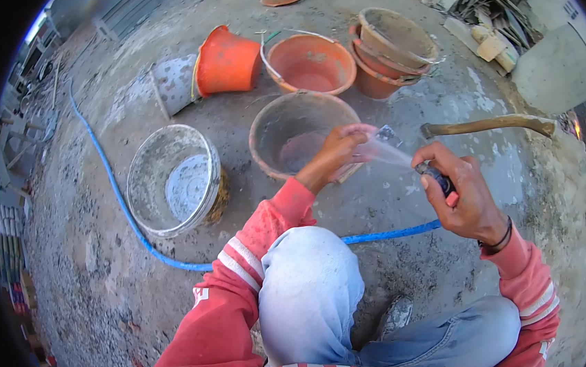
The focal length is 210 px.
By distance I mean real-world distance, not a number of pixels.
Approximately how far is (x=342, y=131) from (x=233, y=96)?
625mm

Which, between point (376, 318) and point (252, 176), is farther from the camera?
point (252, 176)

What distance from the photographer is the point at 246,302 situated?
268 millimetres

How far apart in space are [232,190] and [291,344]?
0.56 m

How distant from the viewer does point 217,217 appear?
2.135 feet

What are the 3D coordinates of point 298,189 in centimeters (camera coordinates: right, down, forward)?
(0.9, 0.9, 33.2)

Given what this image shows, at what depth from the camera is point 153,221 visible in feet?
1.73

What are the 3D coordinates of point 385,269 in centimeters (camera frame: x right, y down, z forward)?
(29.0, 27.4, 58.9)

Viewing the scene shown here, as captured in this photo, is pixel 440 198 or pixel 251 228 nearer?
pixel 440 198

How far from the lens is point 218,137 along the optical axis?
756mm

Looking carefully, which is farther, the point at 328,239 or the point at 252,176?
the point at 252,176

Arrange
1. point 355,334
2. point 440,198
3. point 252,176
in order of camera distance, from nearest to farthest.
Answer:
point 440,198 < point 355,334 < point 252,176

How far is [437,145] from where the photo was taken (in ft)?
0.63

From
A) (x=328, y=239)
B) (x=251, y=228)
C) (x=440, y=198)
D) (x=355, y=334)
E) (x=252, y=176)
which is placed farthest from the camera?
(x=252, y=176)

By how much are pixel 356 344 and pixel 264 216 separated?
1.779 feet

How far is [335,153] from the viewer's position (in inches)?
13.49

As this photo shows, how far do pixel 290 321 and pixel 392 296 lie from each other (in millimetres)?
502

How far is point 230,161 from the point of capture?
734 mm

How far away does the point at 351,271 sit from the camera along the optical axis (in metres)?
0.21

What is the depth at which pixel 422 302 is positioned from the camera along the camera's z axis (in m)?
0.54

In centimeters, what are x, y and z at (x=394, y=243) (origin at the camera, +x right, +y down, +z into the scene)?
(33.2, 19.7, 61.9)

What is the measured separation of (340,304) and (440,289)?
0.63 metres

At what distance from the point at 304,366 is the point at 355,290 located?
13.6 centimetres
